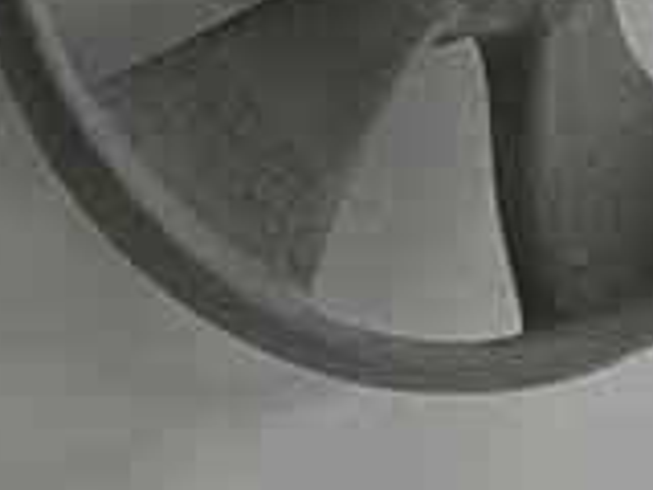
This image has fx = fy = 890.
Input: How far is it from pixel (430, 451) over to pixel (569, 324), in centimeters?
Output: Approx. 10.9 cm
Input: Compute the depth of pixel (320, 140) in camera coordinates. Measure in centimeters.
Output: Approx. 26.1 cm
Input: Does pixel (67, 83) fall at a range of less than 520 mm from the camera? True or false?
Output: True
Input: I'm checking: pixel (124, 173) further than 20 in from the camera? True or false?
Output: False
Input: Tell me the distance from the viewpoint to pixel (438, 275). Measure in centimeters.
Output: Approx. 37.7 cm
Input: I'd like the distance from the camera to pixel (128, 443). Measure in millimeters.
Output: Approx. 343 mm
